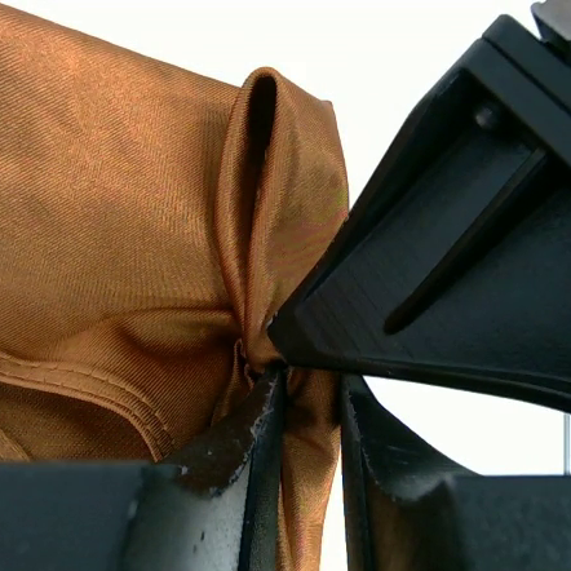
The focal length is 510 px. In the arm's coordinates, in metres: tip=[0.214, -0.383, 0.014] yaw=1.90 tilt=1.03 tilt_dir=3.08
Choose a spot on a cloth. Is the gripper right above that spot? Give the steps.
Cloth: pixel (113, 212)
Spot straight below the gripper: (307, 375)
Gap right in the image ≈ -0.054 m
Gap up in the image ≈ 0.044 m
Image right, in the arm's axes = (cos(yaw), sin(yaw)) = (cos(1.90), sin(1.90)) = (-0.323, 0.946)
Image up, in the arm's axes = (-sin(yaw), cos(yaw)) = (-0.946, -0.323)
Move = gap right × image right + gap up × image up = -0.054 × (-0.323, 0.946) + 0.044 × (-0.946, -0.323) = (-0.024, -0.065) m
Goal = tip + move = (0.214, -0.383) + (-0.024, -0.065) = (0.190, -0.448) m
Length of the move = √((-0.024)² + (-0.065)²) = 0.069 m
Lined up (within 0.02 m)? 0.069 ≥ 0.02, so no
